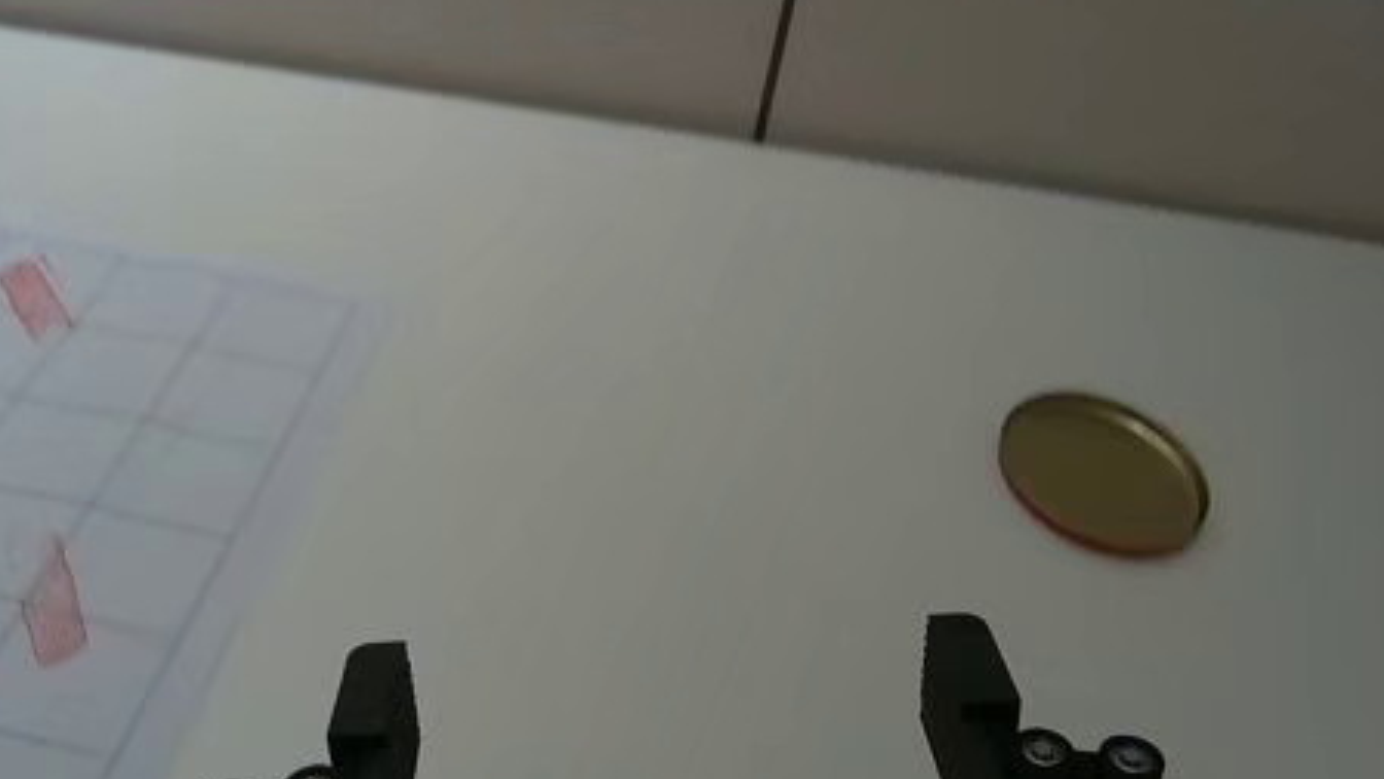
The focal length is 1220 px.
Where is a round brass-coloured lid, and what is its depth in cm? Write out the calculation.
Pixel: (1101, 468)
Edge pixels: (1002, 425), (1204, 525)
Apparent size = √((1204 − 1002)² + (525 − 425)²) = 225 px
Actual size ≈ 6.5 cm
Distance = focal length × actual size / apparent size = 1220 × 6.5 / 225 = 35.2 cm
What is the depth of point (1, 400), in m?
0.338
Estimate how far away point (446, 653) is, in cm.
30.5
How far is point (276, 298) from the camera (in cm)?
38.0
